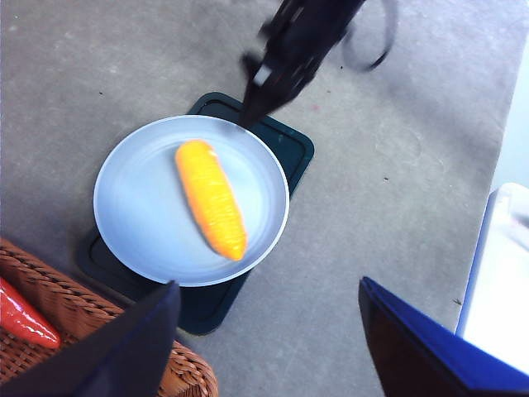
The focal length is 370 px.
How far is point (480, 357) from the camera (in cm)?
7.5
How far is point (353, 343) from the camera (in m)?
0.385
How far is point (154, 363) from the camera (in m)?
0.101
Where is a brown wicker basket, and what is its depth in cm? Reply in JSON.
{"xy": [70, 306], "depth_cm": 31.6}
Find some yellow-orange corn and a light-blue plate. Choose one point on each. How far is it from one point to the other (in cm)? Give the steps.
Yellow-orange corn: at (212, 202), depth: about 40.0 cm
Light-blue plate: at (147, 227), depth: about 40.8 cm
Offset in the image plane: about 7.6 cm
Depth offset = 40.8 - 40.0 = 0.8 cm
Straight-line distance = sqrt(offset in the image plane^2 + depth offset^2) = sqrt(7.6^2 + 0.8^2) = 7.6 cm
